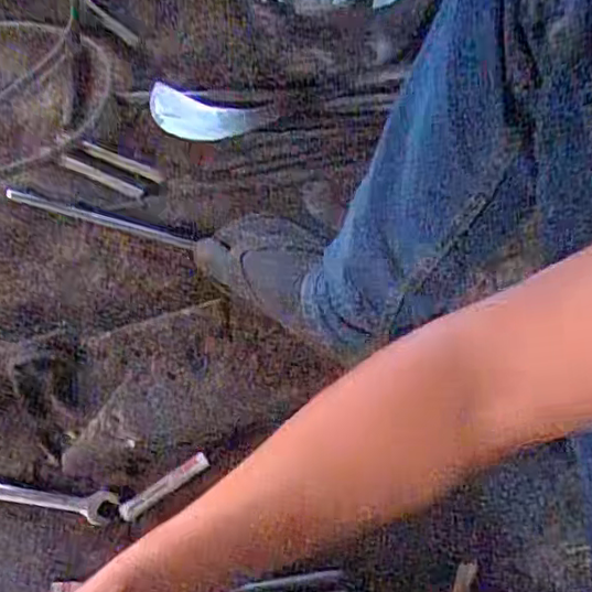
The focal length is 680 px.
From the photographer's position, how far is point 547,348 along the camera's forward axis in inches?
12.26

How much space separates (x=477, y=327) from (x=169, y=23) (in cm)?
65.0

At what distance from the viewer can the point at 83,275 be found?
0.767 meters

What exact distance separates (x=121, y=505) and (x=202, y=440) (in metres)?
0.103

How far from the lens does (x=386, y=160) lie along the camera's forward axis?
44.2 cm

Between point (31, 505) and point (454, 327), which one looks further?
point (31, 505)

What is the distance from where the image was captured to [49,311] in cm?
73.0

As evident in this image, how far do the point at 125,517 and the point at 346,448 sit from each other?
0.374m

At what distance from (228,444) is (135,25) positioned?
527mm

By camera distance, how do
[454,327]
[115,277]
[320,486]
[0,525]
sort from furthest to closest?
[115,277], [0,525], [320,486], [454,327]

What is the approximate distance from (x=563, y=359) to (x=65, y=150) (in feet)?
2.241

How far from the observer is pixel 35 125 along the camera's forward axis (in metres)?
0.827

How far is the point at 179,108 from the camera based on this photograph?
0.836m

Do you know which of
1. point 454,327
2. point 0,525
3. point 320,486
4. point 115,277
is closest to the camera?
point 454,327

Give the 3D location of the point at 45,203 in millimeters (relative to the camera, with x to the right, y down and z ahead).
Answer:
(-296, -109, 800)

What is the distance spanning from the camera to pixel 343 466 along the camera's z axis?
1.222 ft

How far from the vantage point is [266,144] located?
778mm

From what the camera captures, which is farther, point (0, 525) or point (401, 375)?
point (0, 525)

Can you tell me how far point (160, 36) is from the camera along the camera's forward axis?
84.9cm

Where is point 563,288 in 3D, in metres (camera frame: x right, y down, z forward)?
(0.117, -0.003, 0.302)

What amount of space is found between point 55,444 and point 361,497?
407mm

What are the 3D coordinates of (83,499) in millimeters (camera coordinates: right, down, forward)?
(-216, 207, 669)
